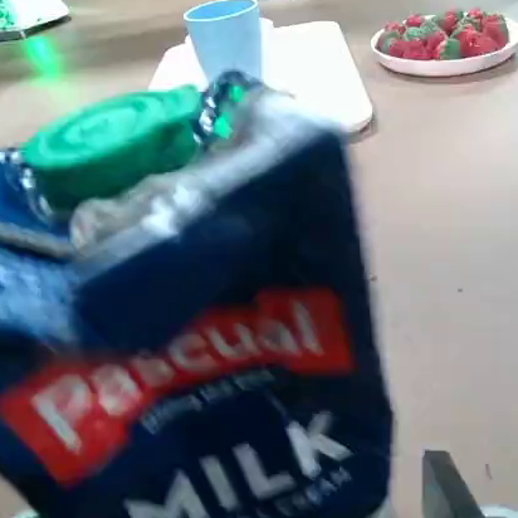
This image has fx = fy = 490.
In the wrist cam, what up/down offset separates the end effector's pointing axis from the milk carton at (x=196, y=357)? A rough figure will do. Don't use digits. Fifty-two millimetres up.
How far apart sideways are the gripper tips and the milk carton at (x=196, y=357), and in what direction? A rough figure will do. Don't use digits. Nine millimetres left.
